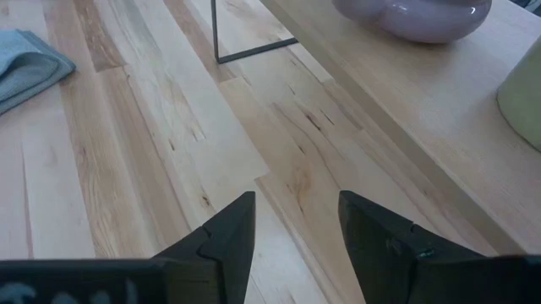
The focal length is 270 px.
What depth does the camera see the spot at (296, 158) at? Approximately 0.307 meters.
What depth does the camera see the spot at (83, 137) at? Approximately 0.299 meters.
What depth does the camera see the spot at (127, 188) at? Approximately 0.270 meters.
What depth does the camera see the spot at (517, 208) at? Approximately 0.124 meters.
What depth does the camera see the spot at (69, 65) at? Approximately 0.346 meters.
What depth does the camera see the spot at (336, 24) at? Approximately 0.196 meters.
